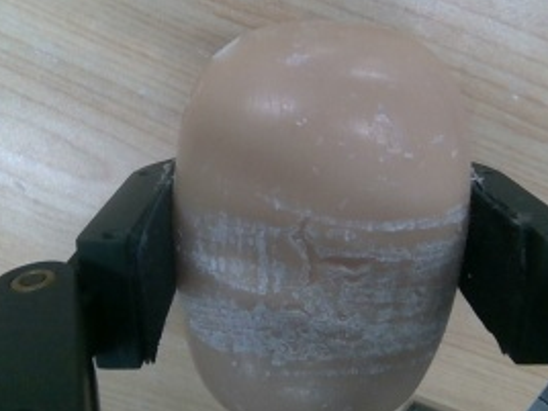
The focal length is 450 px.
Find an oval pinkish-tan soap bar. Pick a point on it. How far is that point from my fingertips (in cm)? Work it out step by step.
Where the fingertips would meet: pixel (322, 211), depth ≈ 11.2 cm
Oval pinkish-tan soap bar: pixel (322, 183), depth ≈ 7.1 cm
Ahead = object depth − fingertip depth = 7.1 − 11.2 = -4.1 cm
Right of the fingertips ≈ -0.3 cm
Down from the fingertips ≈ -0.8 cm
Total distance = √(ahead² + right² + down²) = √((-4.1)² + (-0.3)² + (-0.8)²) = 4.2 cm
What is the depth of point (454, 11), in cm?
10.2
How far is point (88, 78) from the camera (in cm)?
10.8
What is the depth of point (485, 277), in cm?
8.2
